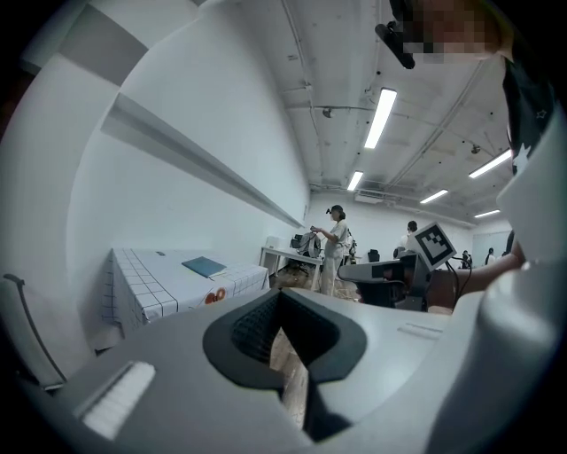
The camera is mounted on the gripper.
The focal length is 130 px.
### Point to a notebook.
(205, 265)

